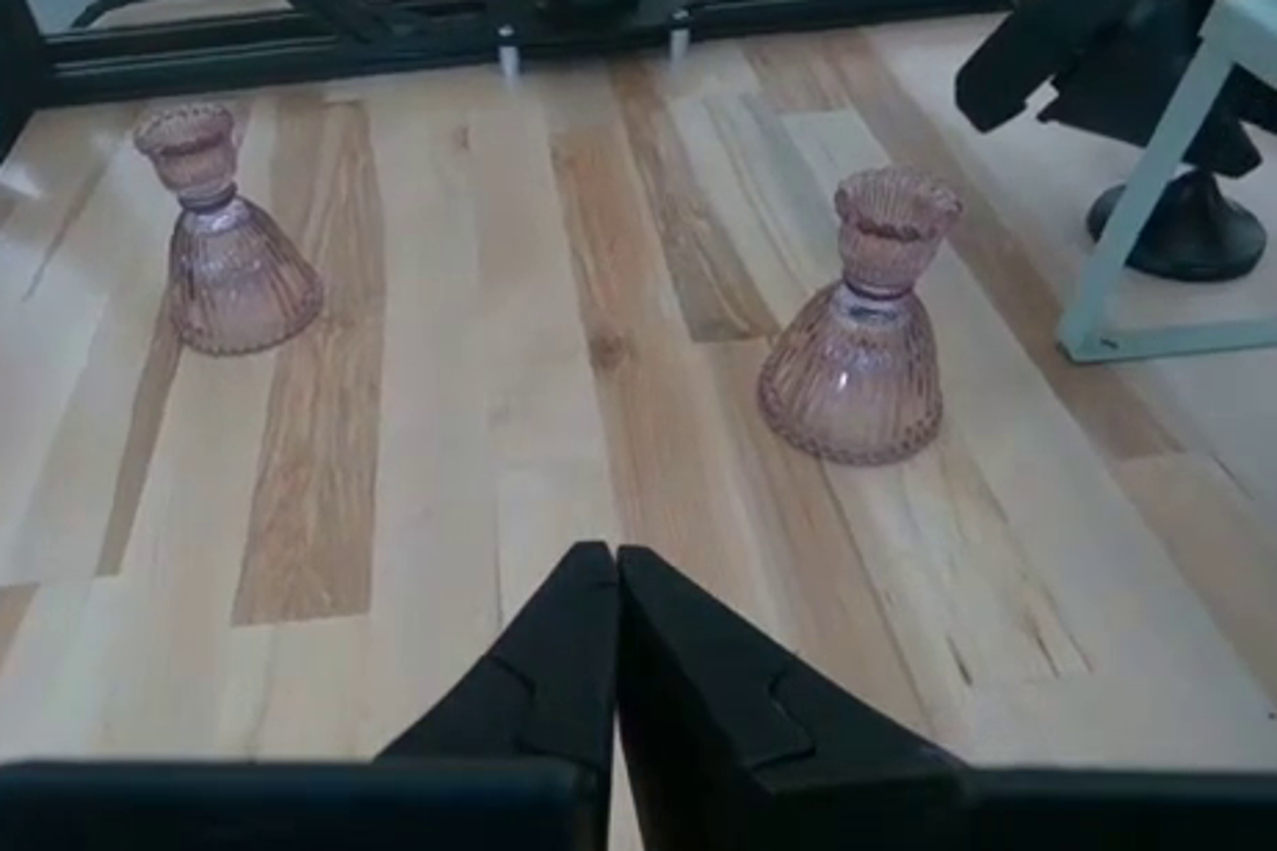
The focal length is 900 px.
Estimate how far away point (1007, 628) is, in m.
0.28
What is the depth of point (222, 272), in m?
0.38
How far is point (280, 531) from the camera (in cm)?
32.2
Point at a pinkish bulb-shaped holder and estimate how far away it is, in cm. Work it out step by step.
Pixel: (241, 288)
Edge pixels: (147, 117), (270, 346)
Apparent size = √((270 - 147)² + (346 - 117)²) = 260 px
Real size ≈ 10.2 cm
Depth = focal length × real size / apparent size = 900 × 10.2 / 260 = 35.3 cm
